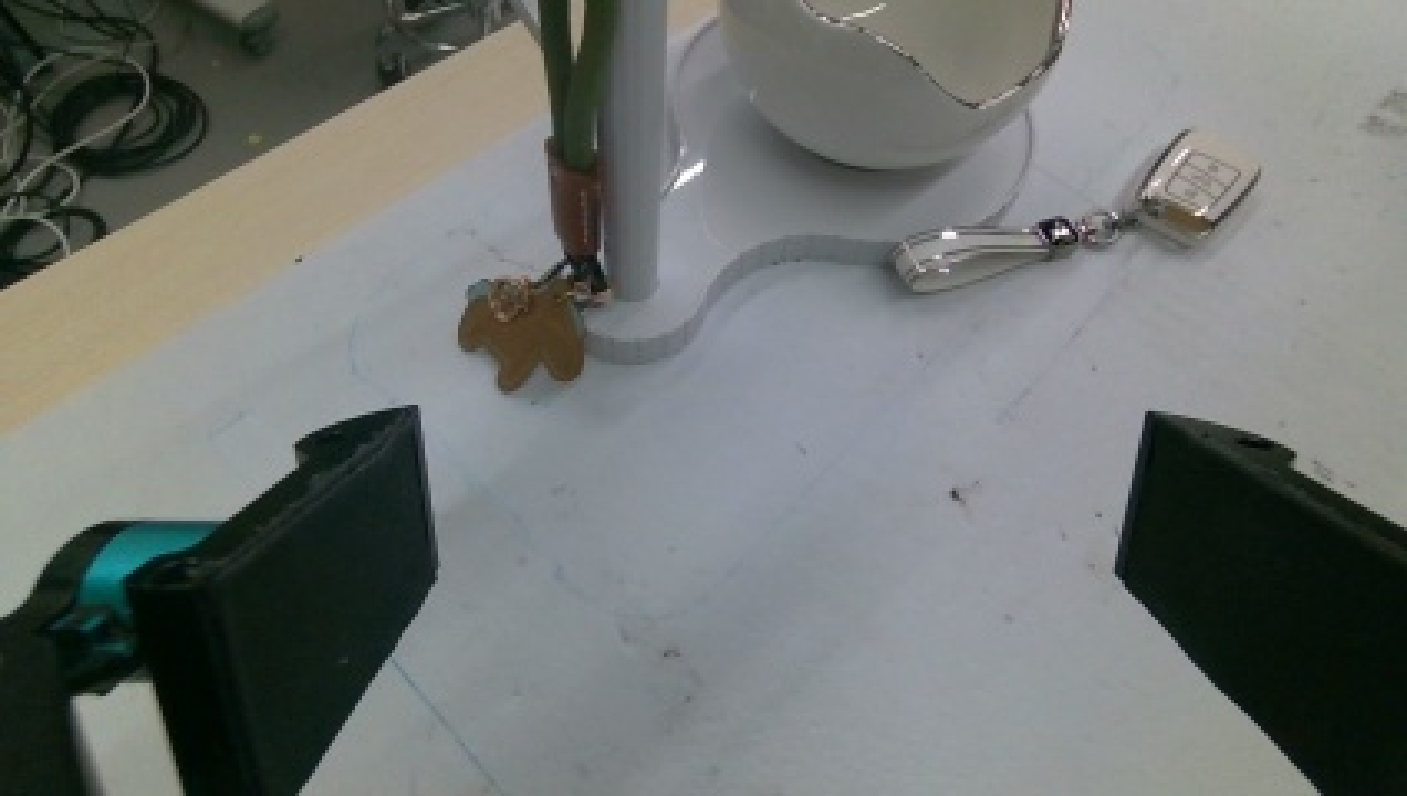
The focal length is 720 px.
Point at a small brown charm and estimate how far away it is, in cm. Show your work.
Pixel: (519, 323)
Opposite edges: (520, 280), (520, 386)
Span in the image = 386 − 280 = 106 px
Actual span ≈ 3.9 cm
Depth = focal length × actual span / span in the image = 720 × 3.9 / 106 = 26.5 cm
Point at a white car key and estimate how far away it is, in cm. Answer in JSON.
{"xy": [1199, 180], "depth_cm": 32.0}
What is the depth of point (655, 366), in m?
0.28
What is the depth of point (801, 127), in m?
0.28
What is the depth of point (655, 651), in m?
0.23
